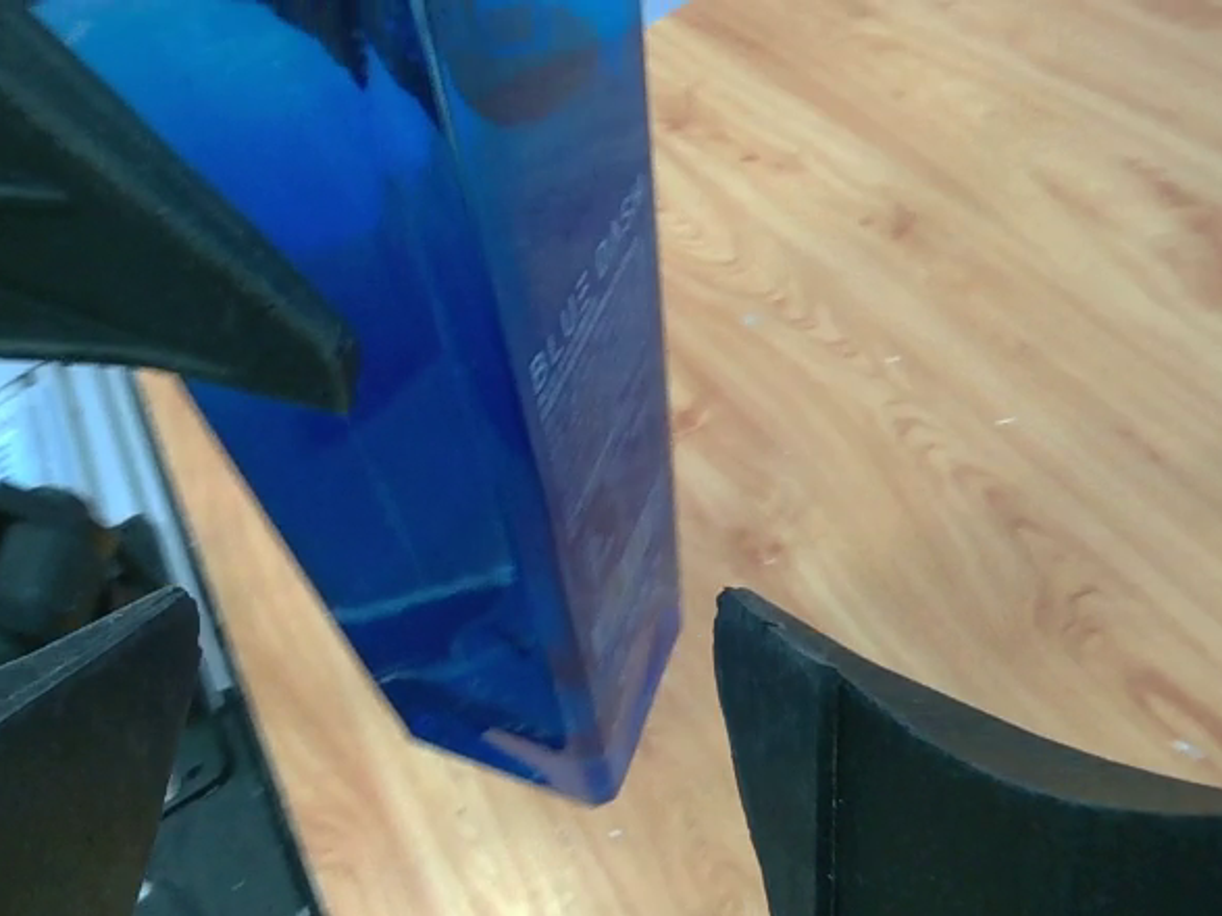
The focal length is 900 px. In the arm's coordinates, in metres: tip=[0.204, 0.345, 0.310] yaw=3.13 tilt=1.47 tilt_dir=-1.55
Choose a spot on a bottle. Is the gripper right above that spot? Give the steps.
Bottle: at (415, 134)
Spot straight below the gripper: (453, 612)
Gap right in the picture ≈ 0.023 m (as if seen from straight overhead; perspective puts the point's pixel left of the landing spot)
Gap up in the picture ≈ 0.008 m
Picture right, in the arm's axes = (cos(yaw), sin(yaw)) = (cos(3.13), sin(3.13)) = (-1.000, 0.012)
Picture up, in the arm's axes = (-sin(yaw), cos(yaw)) = (-0.012, -1.000)
Move = gap right × picture right + gap up × picture up = 0.023 × (-1.000, 0.012) + 0.008 × (-0.012, -1.000) = (-0.023, -0.008) m
New position = tip + move = (0.204, 0.345) + (-0.023, -0.008) = (0.181, 0.337) m
Distance to move = √((-0.023)² + (-0.008)²) = 0.024 m
Lined up (within 0.02 m)? 0.024 ≥ 0.02, so no
